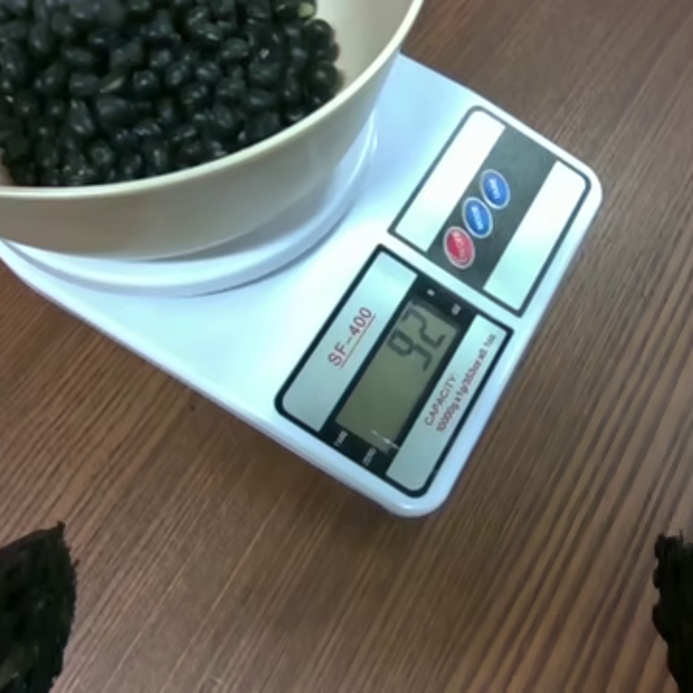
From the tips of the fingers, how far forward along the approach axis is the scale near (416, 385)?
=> around 11.0 cm
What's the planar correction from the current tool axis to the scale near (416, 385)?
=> right: 1.3 cm, down: 3.0 cm
